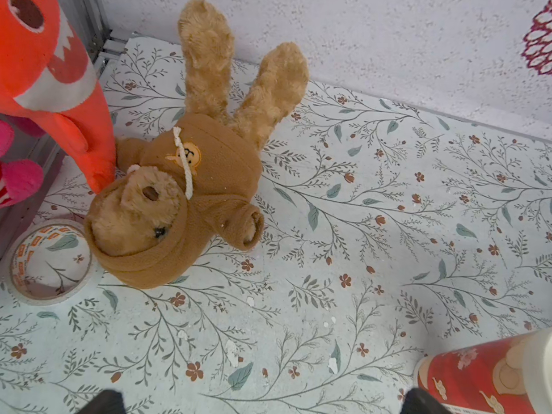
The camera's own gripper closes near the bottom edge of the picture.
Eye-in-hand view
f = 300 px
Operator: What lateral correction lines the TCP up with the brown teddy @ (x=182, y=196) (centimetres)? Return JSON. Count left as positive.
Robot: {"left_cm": 8.5}
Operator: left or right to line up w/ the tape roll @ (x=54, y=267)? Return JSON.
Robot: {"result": "left"}
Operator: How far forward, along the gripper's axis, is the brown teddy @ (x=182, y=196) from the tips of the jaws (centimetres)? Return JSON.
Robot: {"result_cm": 21.0}
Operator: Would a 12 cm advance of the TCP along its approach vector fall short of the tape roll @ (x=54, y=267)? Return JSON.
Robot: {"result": true}
